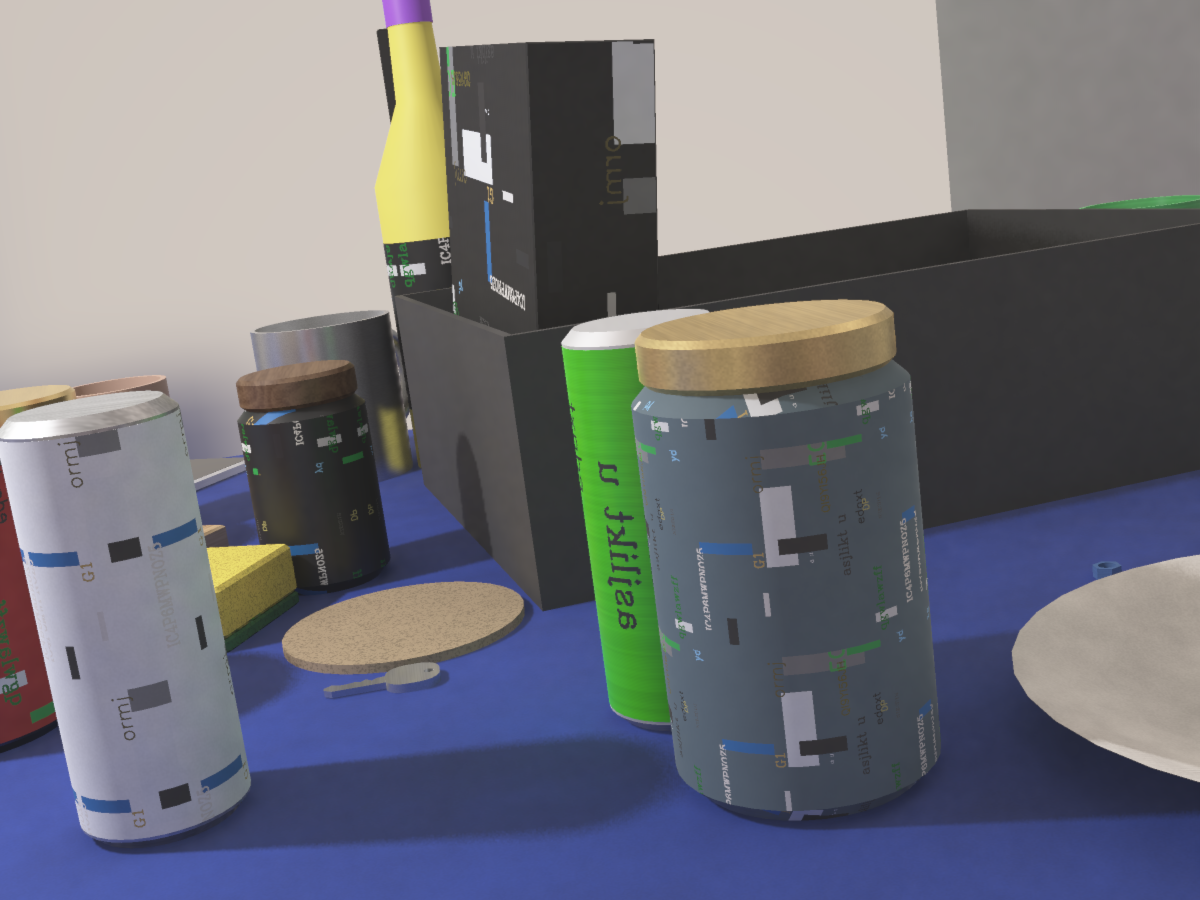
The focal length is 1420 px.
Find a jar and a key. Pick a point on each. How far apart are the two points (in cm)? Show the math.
Jar: at (788, 556), depth ≈ 37.4 cm
Key: at (393, 681), depth ≈ 53.9 cm
Gap in the image plane ≈ 14.2 cm
Depth gap = 53.9 − 37.4 = 16.5 cm
Total distance = √(gap in the image plane² + depth gap²) = √(14.2² + 16.5²) = 21.8 cm
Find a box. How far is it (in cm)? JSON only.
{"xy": [551, 181], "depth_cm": 64.6}
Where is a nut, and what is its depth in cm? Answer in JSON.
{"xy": [1105, 569], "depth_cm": 55.7}
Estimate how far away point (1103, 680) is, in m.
0.436
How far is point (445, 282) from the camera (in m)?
0.901
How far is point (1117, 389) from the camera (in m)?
0.678
